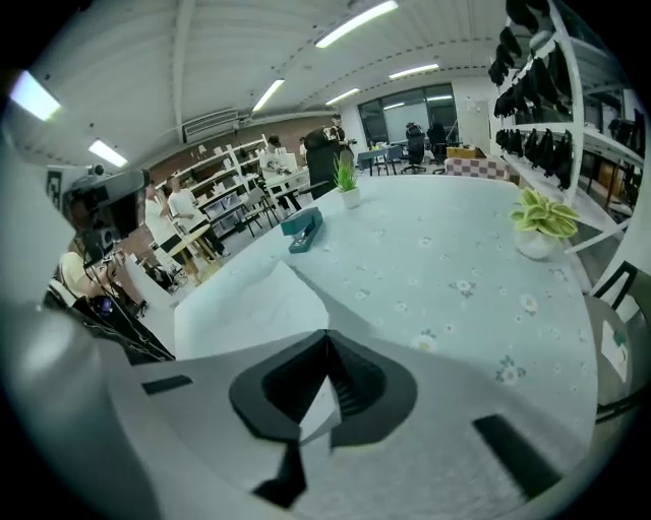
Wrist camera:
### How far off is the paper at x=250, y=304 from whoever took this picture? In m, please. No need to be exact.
0.21

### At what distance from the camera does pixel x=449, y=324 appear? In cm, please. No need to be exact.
11

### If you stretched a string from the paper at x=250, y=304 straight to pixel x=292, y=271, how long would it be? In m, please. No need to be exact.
0.08

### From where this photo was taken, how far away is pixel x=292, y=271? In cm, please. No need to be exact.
24

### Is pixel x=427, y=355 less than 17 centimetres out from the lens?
Yep.

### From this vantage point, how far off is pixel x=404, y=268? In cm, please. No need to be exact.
18

